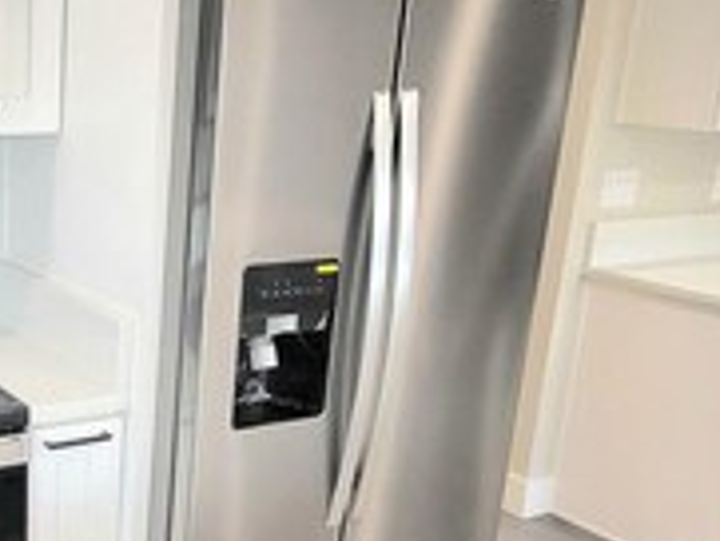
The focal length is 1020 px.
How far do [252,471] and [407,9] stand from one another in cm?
85

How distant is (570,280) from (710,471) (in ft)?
2.18

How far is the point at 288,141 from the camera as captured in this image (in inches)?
68.9

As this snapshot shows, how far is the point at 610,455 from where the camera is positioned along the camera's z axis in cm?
352

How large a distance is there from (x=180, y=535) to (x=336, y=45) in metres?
0.91

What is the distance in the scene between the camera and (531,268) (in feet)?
7.38

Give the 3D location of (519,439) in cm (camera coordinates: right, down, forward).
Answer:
(47, 56, 361)

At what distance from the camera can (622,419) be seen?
3.48m

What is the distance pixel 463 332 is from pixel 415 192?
1.16ft

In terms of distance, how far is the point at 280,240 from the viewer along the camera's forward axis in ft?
5.87

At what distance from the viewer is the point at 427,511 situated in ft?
7.31

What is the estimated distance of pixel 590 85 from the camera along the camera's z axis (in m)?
3.39

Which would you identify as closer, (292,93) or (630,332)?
(292,93)

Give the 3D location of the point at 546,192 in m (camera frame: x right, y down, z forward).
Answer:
(0.33, -0.15, 2.22)

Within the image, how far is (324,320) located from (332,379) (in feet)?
0.41

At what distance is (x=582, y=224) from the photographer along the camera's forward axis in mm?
3471

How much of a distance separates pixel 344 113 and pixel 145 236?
0.39 m

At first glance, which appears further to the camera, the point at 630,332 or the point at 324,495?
the point at 630,332

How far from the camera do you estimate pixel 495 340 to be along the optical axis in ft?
7.31

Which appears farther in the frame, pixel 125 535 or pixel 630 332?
pixel 630 332

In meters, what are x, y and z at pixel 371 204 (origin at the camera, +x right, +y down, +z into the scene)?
(0.00, -0.11, 1.86)
